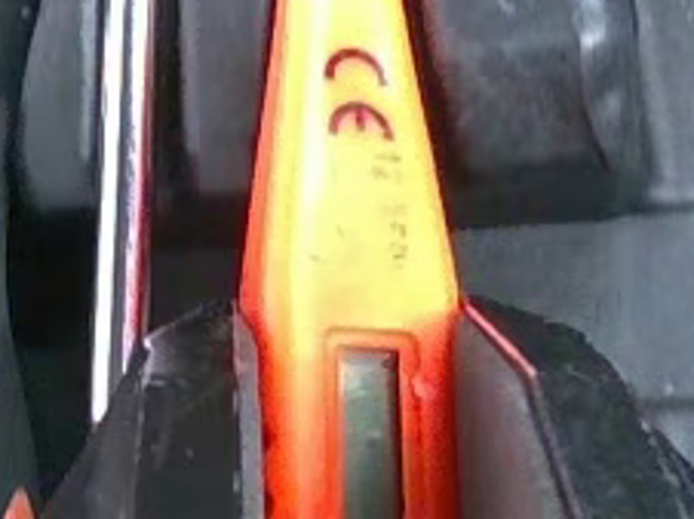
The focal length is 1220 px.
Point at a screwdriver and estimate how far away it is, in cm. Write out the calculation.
Pixel: (348, 265)
Opposite edges: (244, 309), (459, 302)
Span in the image = √((459 − 244)² + (309 − 302)²) = 215 px
Actual span ≈ 1.7 cm
Distance from the camera = focal length × actual span / span in the image = 1220 × 1.7 / 215 = 9.6 cm
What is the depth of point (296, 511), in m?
0.089
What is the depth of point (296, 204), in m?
0.096
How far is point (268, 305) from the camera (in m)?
0.095
